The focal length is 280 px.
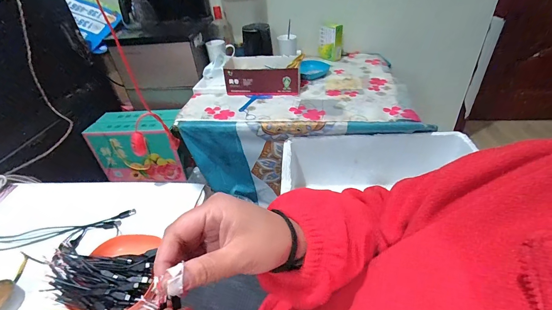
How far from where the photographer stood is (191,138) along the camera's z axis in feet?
2.807

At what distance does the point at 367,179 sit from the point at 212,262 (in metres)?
0.793

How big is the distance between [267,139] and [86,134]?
2.151ft

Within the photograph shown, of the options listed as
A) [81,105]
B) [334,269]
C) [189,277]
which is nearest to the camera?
[189,277]

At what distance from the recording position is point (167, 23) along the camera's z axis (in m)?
1.099

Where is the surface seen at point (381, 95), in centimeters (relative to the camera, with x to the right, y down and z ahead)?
(33.6, -19.2, 88.7)

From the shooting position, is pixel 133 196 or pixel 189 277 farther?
pixel 133 196

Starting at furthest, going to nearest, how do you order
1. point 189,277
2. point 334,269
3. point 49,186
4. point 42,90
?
1. point 42,90
2. point 49,186
3. point 334,269
4. point 189,277

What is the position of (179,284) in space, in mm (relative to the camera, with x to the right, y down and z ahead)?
(-68, 92, 197)

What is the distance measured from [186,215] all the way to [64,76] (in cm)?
97.7

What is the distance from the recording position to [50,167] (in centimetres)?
98.2

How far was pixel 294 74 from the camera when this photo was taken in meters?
0.892

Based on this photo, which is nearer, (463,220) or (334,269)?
(463,220)

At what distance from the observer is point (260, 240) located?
0.231 meters

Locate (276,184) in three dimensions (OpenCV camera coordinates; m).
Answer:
(0.002, 0.107, 1.014)

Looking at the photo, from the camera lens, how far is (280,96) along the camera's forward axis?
0.925 metres

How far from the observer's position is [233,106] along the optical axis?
0.898m

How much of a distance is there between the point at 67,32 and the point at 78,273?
0.860 metres

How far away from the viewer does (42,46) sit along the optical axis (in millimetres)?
837

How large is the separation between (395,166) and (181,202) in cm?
65.1

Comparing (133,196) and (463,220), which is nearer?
(463,220)

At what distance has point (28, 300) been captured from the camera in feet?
1.351

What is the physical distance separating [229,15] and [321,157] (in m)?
0.716
